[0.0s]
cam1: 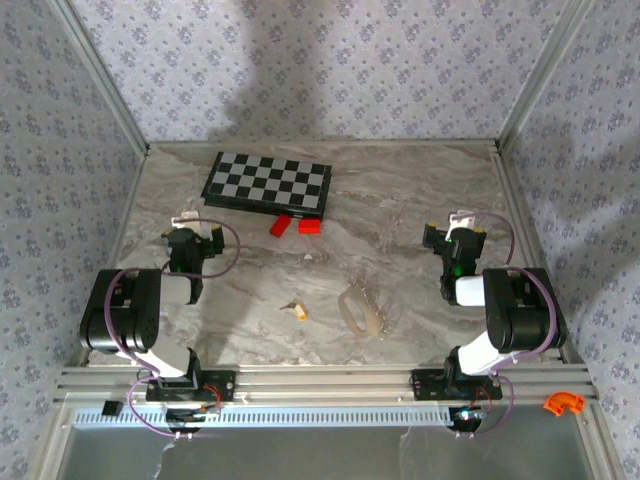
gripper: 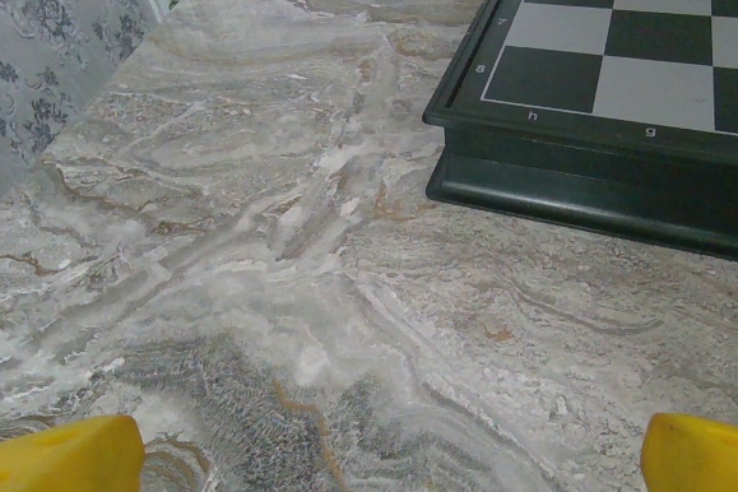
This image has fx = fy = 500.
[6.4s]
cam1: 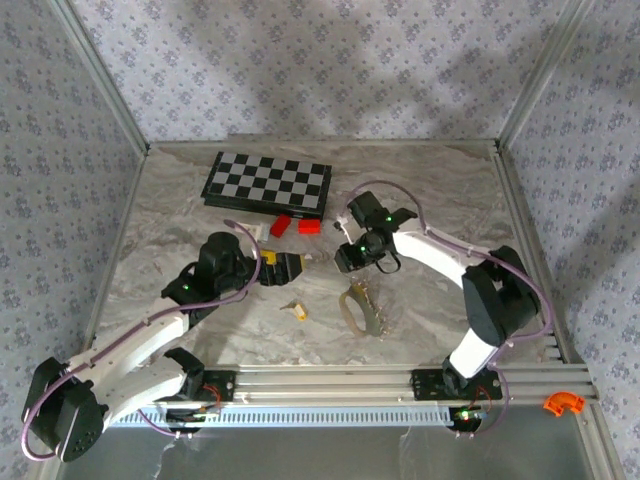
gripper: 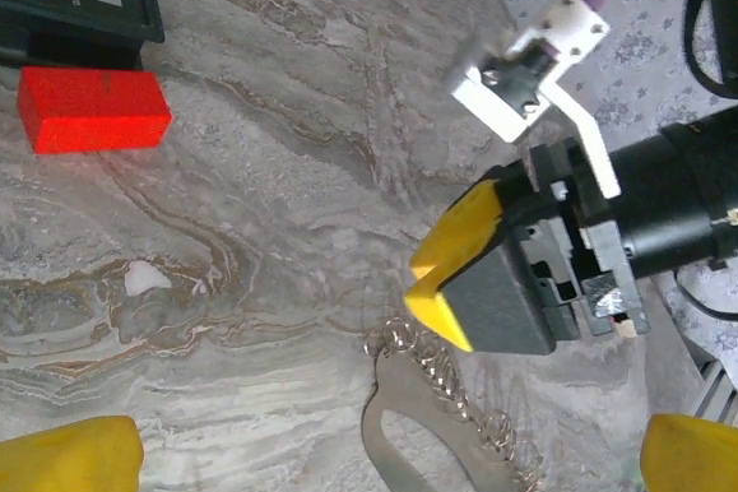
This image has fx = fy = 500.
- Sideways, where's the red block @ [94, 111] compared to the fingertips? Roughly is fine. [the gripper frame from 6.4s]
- 6in to the left
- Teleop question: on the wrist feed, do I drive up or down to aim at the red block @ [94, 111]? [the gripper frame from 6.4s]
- up
